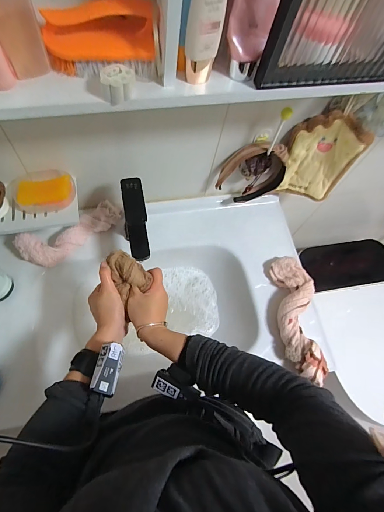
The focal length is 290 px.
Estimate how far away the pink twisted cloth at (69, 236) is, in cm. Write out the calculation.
Edge pixels: (19, 255), (122, 215)
Physical size ~ 26.1 cm
Apparent size = sqrt((122 - 19)**2 + (255 - 215)**2) = 110 px
Depth = focal length * physical size / apparent size = 290 * 26.1 / 110 = 68.8 cm
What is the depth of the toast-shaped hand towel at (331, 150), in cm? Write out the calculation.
Edge pixels: (350, 114), (282, 193)
Physical size ~ 22.7 cm
Apparent size = sqrt((350 - 282)**2 + (193 - 114)**2) = 104 px
Depth = focal length * physical size / apparent size = 290 * 22.7 / 104 = 63.3 cm
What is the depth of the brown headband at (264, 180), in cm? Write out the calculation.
Edge pixels: (214, 186), (288, 155)
Physical size ~ 18.2 cm
Apparent size = sqrt((288 - 214)**2 + (186 - 155)**2) = 80 px
Depth = focal length * physical size / apparent size = 290 * 18.2 / 80 = 66.0 cm
